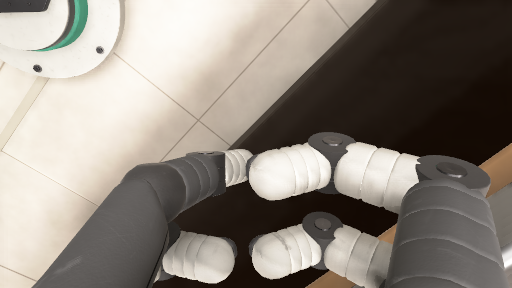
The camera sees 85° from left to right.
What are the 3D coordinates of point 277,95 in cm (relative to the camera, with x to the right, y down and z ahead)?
(8.0, -18.0, 103.6)

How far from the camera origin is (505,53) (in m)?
0.765

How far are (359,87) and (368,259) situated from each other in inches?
29.76

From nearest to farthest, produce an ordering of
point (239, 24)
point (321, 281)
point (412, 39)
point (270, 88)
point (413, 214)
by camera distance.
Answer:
point (413, 214), point (321, 281), point (412, 39), point (239, 24), point (270, 88)

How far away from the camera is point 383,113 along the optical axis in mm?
822

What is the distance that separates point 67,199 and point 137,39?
753 millimetres

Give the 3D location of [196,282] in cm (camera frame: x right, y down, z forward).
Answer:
(-23.3, 54.2, 109.3)

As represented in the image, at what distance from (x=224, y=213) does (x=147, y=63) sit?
22.70 inches

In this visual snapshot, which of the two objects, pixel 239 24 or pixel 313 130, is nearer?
pixel 313 130

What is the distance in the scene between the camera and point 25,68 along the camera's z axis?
2.942 ft

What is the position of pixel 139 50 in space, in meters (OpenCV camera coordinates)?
(-0.391, -0.314, 0.937)

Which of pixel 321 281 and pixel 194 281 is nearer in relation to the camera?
pixel 321 281

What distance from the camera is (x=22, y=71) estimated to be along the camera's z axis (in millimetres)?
943

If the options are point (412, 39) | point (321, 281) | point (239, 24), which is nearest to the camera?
point (321, 281)

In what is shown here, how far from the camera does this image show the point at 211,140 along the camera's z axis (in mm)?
1101

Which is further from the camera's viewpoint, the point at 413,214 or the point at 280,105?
the point at 280,105

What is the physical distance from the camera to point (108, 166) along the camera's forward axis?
3.686 ft

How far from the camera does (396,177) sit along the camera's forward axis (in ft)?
0.259

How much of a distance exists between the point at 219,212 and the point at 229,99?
406 mm

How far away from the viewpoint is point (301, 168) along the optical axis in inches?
3.38

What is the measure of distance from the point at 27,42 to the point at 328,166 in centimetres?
99.8

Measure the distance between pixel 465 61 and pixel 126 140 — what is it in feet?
3.740

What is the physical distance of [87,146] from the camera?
3.541ft
